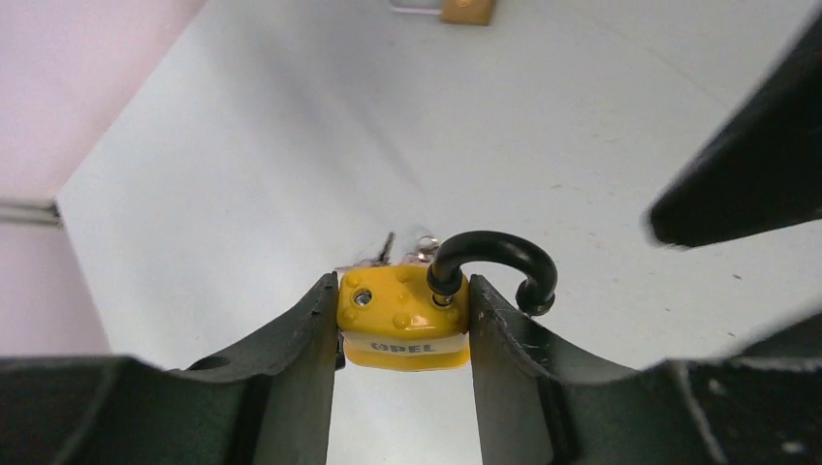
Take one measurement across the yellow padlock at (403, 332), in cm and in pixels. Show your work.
Actual size ≈ 3.9 cm
Edges: (403, 265), (403, 370)
Apparent size = 370 - 265 = 105 px
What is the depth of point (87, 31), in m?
0.476
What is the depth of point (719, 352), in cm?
28.1
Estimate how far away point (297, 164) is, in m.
0.438
